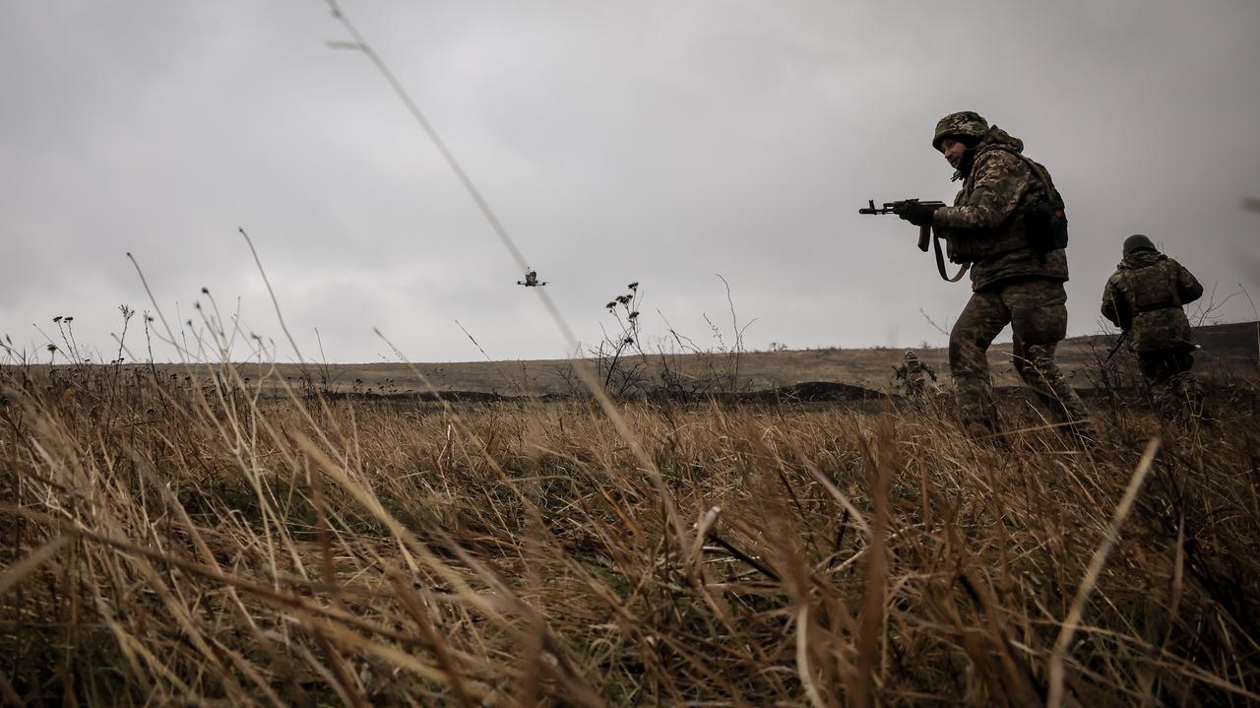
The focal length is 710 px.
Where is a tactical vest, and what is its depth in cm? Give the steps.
Location: (1017, 225)
Endpoints: (949, 256), (1062, 198)
Span in the image = √((1062 − 949)² + (256 − 198)²) = 127 px
Actual span ≈ 66.3 cm
Distance = focal length × actual span / span in the image = 710 × 66.3 / 127 = 370.7 cm
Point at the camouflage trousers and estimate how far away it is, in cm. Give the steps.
Location: (1030, 351)
Endpoints: (999, 431), (1018, 280)
Span in the image = √((1018 − 999)² + (431 − 280)²) = 152 px
Actual span ≈ 78.3 cm
Distance = focal length × actual span / span in the image = 710 × 78.3 / 152 = 365.7 cm
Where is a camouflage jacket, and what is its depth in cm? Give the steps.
Location: (998, 215)
Endpoints: (989, 129), (1009, 279)
Span in the image = √((1009 − 989)² + (279 − 129)²) = 151 px
Actual span ≈ 79.4 cm
Distance = focal length × actual span / span in the image = 710 × 79.4 / 151 = 373.3 cm
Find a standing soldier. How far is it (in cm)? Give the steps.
Location: (1003, 267)
Endpoints: (976, 113), (1056, 420)
Span in the image = √((1056 − 976)² + (420 − 113)²) = 317 px
Actual span ≈ 165.7 cm
Distance = focal length × actual span / span in the image = 710 × 165.7 / 317 = 371.1 cm
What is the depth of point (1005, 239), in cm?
372.1
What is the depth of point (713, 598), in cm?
147.1
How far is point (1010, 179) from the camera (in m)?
3.713
